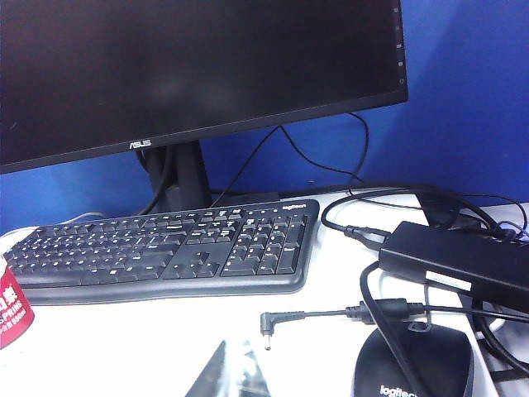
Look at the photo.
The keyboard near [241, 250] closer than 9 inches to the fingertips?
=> No
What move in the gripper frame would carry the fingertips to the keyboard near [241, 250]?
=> Left 1.0 inches / down 6.9 inches / forward 9.7 inches
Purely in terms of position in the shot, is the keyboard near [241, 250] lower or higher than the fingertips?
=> Higher
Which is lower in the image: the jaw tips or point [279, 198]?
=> The jaw tips
